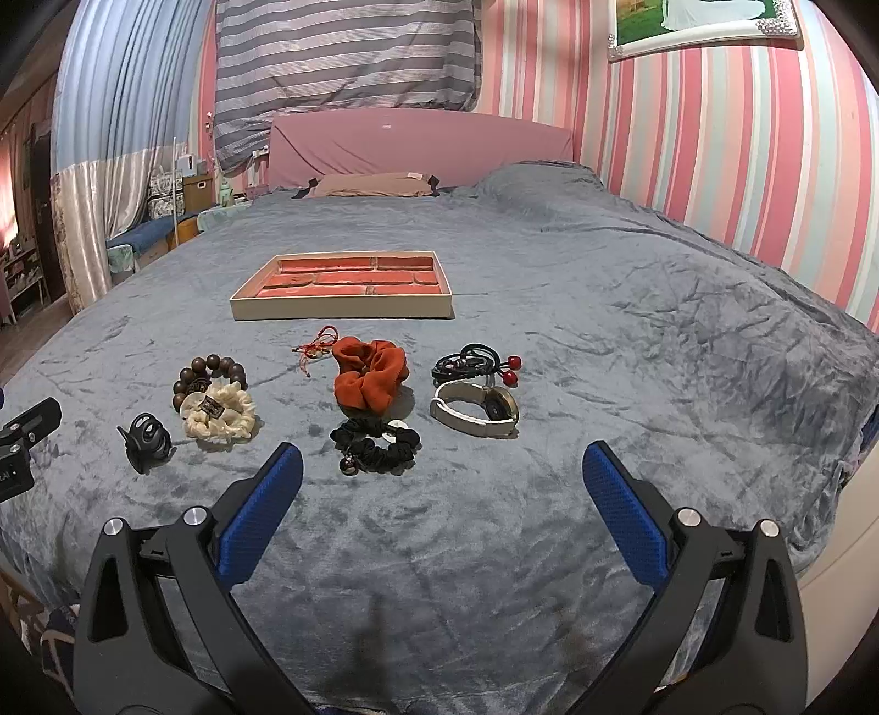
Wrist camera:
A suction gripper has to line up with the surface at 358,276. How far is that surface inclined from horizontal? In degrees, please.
1

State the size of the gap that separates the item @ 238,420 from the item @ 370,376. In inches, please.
3.1

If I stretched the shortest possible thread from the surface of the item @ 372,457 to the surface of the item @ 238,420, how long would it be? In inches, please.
2.8

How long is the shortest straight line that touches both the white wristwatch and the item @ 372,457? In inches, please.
1.4

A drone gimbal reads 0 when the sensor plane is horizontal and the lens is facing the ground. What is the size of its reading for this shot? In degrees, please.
56

